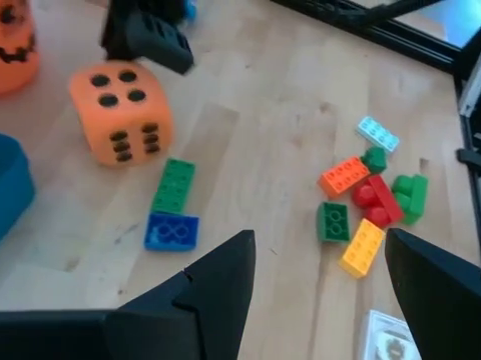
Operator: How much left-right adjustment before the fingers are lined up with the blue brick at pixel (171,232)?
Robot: Left: 12.6 cm.
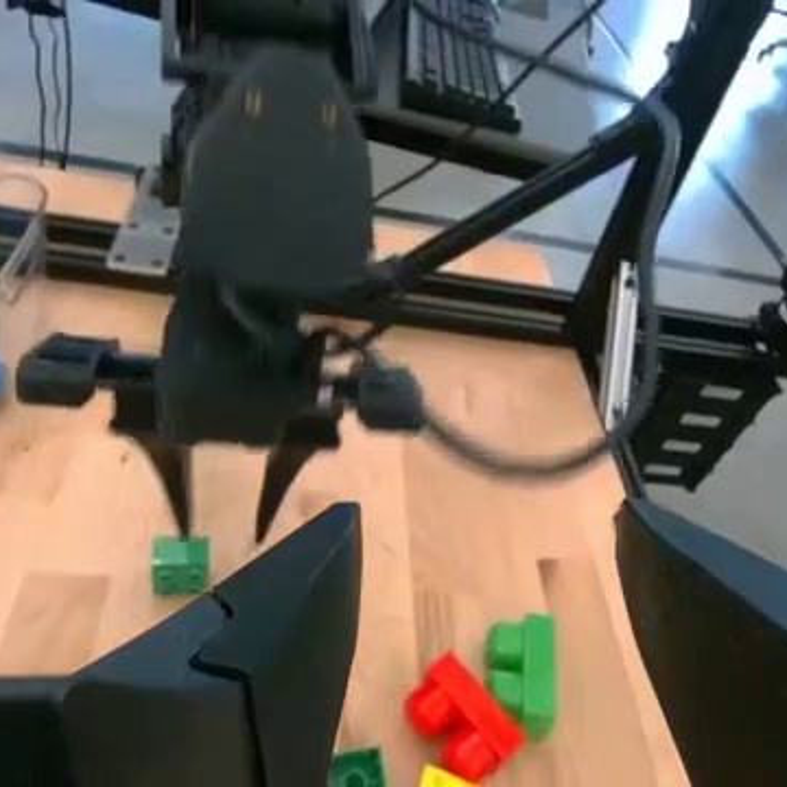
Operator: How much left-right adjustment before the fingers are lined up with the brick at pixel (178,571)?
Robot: Left: 15.4 cm.
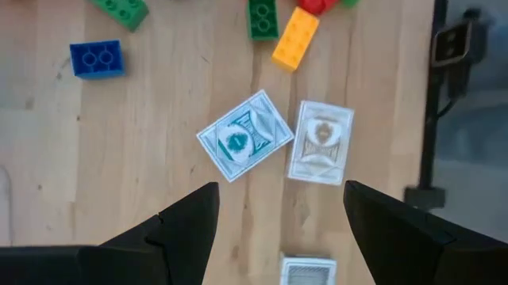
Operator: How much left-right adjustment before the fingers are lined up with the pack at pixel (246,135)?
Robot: Left: 2.1 cm.
